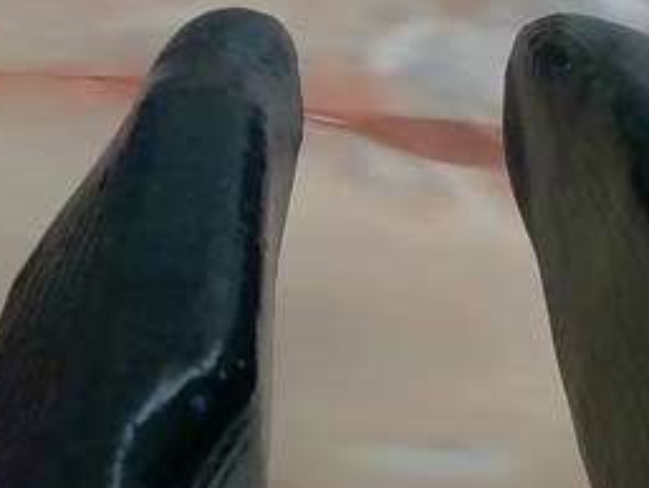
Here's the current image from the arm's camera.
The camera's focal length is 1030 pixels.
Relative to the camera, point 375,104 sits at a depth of 22.5 centimetres.
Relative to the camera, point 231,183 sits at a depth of 6.7 centimetres.
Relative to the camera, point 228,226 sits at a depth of 6.4 centimetres.
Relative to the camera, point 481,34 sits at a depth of 25.1 centimetres.
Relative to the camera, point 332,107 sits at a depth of 22.3 centimetres.
